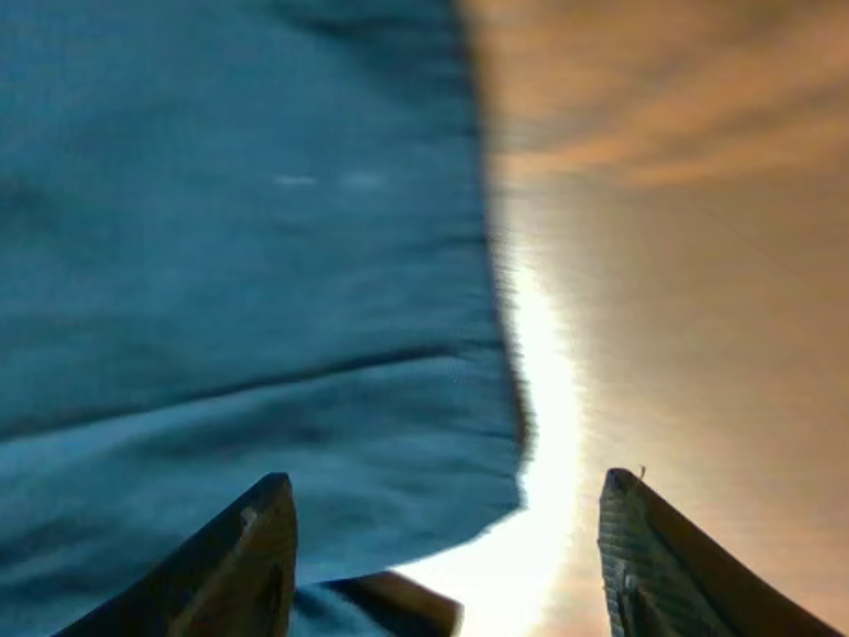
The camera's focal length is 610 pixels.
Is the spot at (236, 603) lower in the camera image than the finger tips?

yes

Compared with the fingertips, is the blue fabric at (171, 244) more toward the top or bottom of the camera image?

top

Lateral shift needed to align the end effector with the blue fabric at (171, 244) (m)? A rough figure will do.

0.10 m to the left

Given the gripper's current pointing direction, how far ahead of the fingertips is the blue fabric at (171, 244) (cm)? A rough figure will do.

roughly 14 cm

